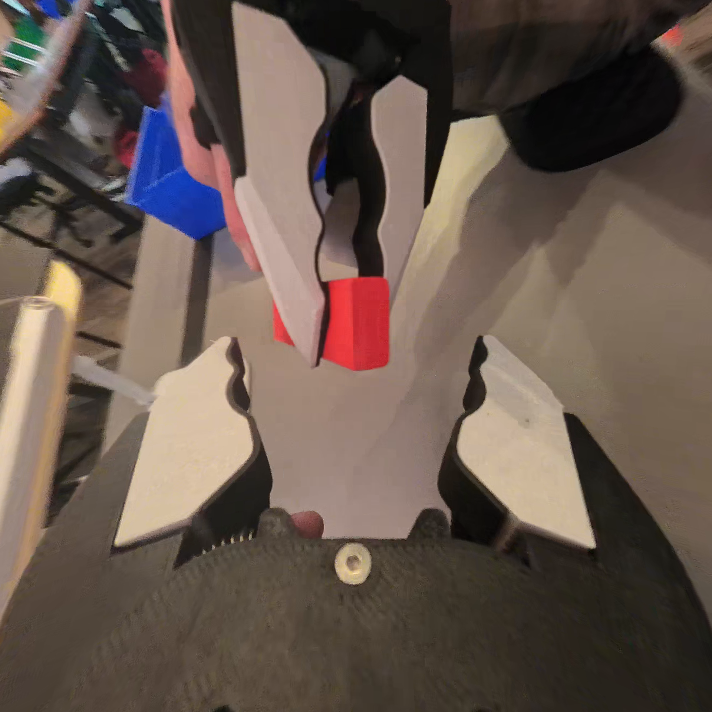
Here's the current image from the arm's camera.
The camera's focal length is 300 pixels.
1. Please determine whether pixel column 386, row 321 is closer to the camera than pixel column 689, row 468. Format: JSON
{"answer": true}
2. Please determine whether the red block located at column 354, row 327 is closer to the camera than pixel column 177, row 303. Format: JSON
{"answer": true}
3. Please determine whether pixel column 424, row 37 is closer to the camera than pixel column 428, row 597. Format: JSON
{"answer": false}
